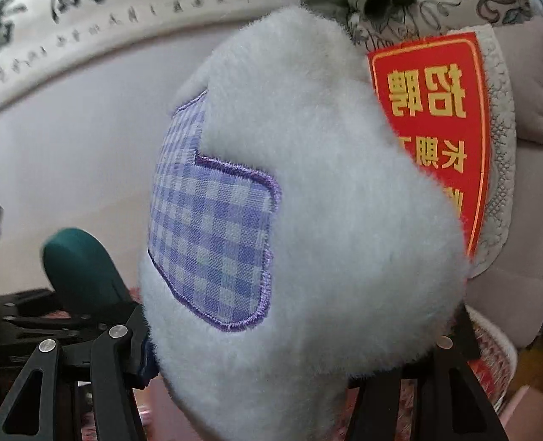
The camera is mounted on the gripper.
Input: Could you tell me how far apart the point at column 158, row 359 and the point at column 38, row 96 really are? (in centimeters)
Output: 104 cm.
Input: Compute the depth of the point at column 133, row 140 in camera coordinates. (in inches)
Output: 29 in.
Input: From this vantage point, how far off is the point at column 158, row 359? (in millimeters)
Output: 77 mm.
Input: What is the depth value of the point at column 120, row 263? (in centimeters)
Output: 80 cm.
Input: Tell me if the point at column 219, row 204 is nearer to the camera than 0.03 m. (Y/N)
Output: N.
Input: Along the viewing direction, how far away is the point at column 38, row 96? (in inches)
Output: 22 in.
